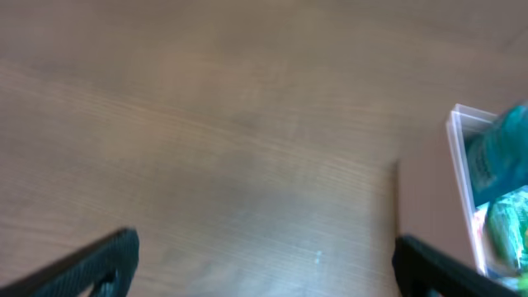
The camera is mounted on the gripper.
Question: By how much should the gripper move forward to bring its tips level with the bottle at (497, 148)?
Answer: Estimated 13.7 centimeters.

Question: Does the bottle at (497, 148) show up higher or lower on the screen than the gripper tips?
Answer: In the photo, the bottle at (497, 148) appears higher than the gripper tips.

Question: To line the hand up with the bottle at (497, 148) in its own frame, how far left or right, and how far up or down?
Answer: Go 20.3 centimeters right and 2.8 centimeters down.

